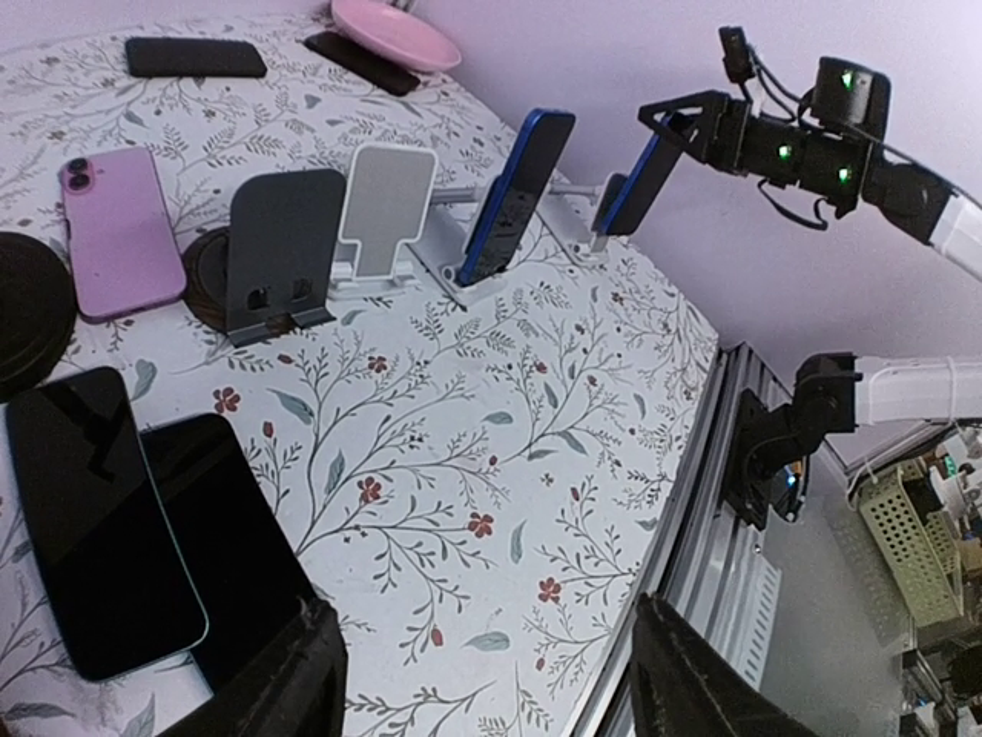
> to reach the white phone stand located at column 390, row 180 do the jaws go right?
No
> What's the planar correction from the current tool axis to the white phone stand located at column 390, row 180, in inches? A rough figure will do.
2 in to the left / 2 in up
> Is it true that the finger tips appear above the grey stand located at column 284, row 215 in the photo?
No
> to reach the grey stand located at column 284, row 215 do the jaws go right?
No
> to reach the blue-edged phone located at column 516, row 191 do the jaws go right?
Yes
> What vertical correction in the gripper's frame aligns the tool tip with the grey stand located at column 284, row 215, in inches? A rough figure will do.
2 in up
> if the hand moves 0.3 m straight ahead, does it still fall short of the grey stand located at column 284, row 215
No
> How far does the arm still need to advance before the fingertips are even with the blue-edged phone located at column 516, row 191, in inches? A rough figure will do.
12 in
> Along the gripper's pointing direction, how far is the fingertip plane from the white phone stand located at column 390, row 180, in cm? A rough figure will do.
27 cm
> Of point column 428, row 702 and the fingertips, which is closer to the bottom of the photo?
Point column 428, row 702
